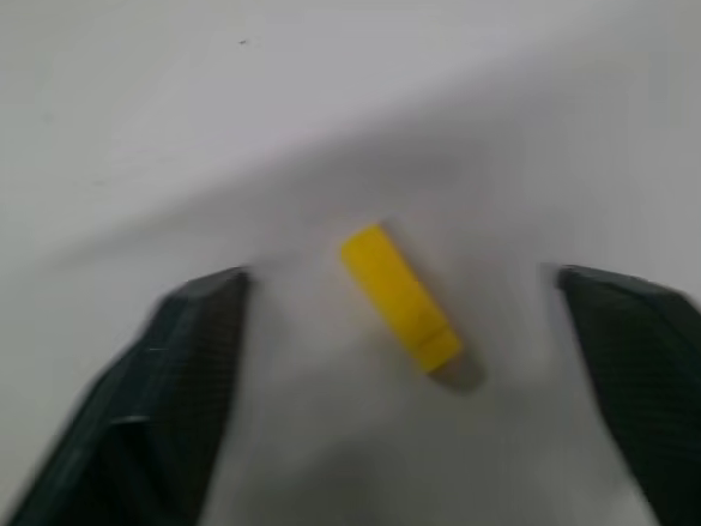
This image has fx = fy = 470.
Need depth of pixel (418,356) from the camera. (in inches)
Answer:
Close to 3.9 in.
So how far away from us is pixel (380,216) in this picture in inches?
Answer:
4.4 in or so.
How far is pixel (273,162) from pixel (230,252) in inches?
Answer:
roughly 0.9 in
Checking: how far is pixel (532,472) from my camera right now in inches?
Answer:
It's roughly 3.8 in from the lens.
How far is pixel (133,182) from me, looking through this camera in inches?
Answer:
I'd say 4.2 in.
